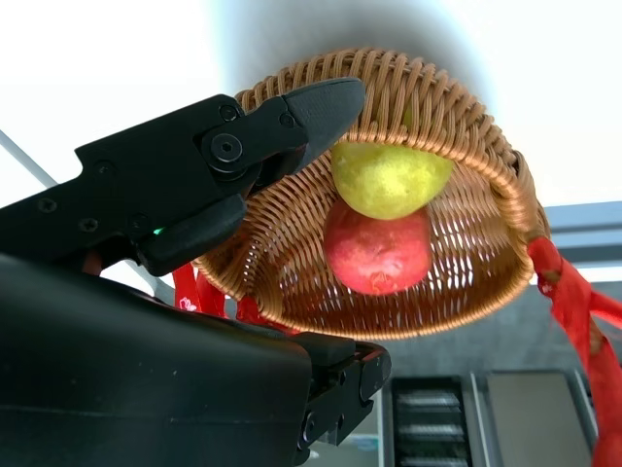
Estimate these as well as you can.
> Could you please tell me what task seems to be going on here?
Handling fruit in a basket
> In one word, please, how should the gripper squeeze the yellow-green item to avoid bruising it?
Gently
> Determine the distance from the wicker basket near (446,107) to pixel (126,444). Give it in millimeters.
135
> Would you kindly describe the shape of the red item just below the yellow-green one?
The red item is roughly round.
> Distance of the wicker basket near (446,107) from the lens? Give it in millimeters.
137
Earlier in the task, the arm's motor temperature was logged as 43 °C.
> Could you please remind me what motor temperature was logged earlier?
The motor temperature was logged as 43 °C.
